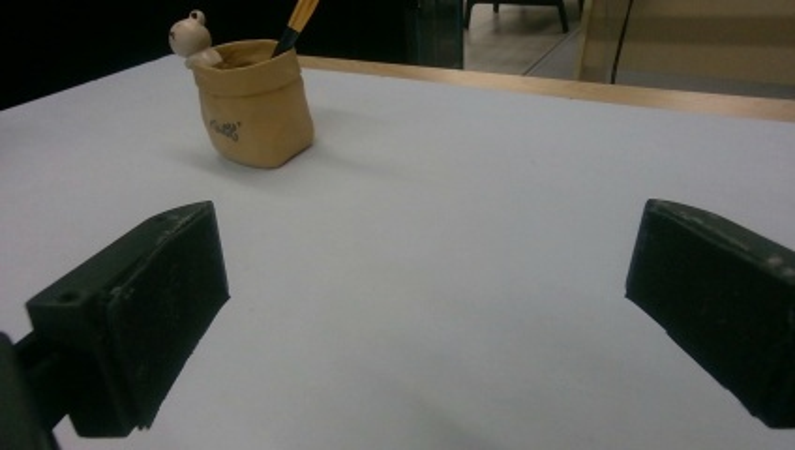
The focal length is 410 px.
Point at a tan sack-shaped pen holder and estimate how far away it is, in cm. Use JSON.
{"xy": [252, 96], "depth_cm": 27.8}
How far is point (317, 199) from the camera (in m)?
0.274
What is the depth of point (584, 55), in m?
1.423
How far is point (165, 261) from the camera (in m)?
0.066
